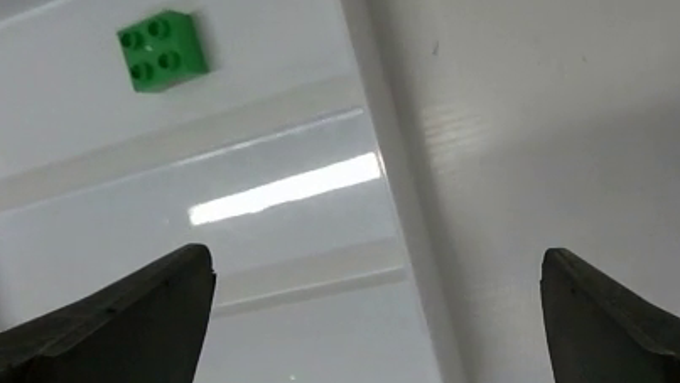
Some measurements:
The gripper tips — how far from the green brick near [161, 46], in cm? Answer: 21.6
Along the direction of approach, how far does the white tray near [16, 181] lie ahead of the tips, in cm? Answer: 15.3
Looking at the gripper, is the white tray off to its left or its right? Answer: left
